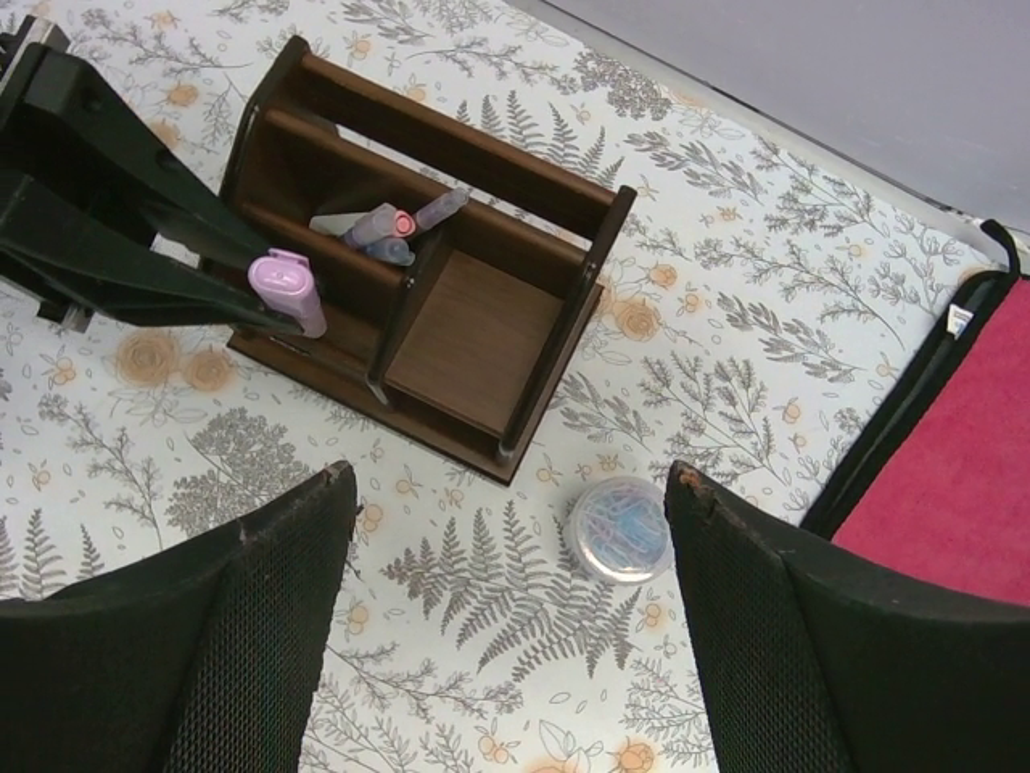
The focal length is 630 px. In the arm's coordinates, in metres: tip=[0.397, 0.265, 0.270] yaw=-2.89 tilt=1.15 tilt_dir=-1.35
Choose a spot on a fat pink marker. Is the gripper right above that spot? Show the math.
Fat pink marker: pixel (280, 277)
Spot straight below the gripper: (494, 535)
Error right in the image ≈ -0.082 m
Error up in the image ≈ 0.082 m
Image right, in the arm's axes = (cos(yaw), sin(yaw)) = (cos(-2.89), sin(-2.89)) = (-0.969, -0.249)
Image up, in the arm's axes = (-sin(yaw), cos(yaw)) = (0.249, -0.969)
Move = error right * image right + error up * image up = -0.082 * (-0.969, -0.249) + 0.082 * (0.249, -0.969) = (0.100, -0.059) m
Goal = tip + move = (0.397, 0.265) + (0.100, -0.059) = (0.497, 0.206) m
Distance to move = sqrt(0.100^2 + (-0.059)^2) = 0.116 m
Lined up (within 0.02 m)? 0.116 >= 0.02, so no
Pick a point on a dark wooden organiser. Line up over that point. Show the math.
Dark wooden organiser: pixel (448, 347)
Spot straight below the gripper: (494, 535)
Error right in the image ≈ -0.026 m
Error up in the image ≈ 0.089 m
Image right, in the arm's axes = (cos(yaw), sin(yaw)) = (cos(-2.89), sin(-2.89)) = (-0.969, -0.249)
Image up, in the arm's axes = (-sin(yaw), cos(yaw)) = (0.249, -0.969)
Move = error right * image right + error up * image up = -0.026 * (-0.969, -0.249) + 0.089 * (0.249, -0.969) = (0.047, -0.080) m
Goal = tip + move = (0.397, 0.265) + (0.047, -0.080) = (0.444, 0.185) m
Distance to move = sqrt(0.047^2 + (-0.080)^2) = 0.093 m
Lined up to begin with (within 0.02 m)? 0.093 >= 0.02, so no
